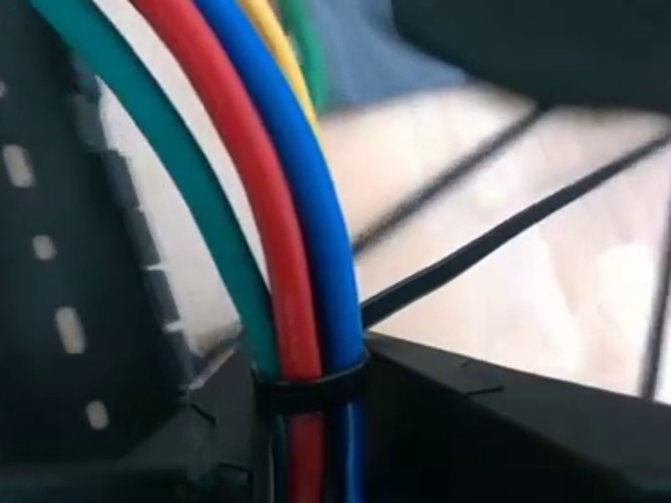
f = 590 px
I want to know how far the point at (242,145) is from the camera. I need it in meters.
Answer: 0.064 m
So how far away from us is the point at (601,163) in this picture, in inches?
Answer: 9.5 in
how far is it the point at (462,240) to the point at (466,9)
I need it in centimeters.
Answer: 8.2 cm
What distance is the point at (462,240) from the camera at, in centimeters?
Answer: 21.1 cm
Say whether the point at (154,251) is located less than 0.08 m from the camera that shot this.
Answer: nope
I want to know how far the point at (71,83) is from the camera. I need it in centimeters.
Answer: 16.2 cm
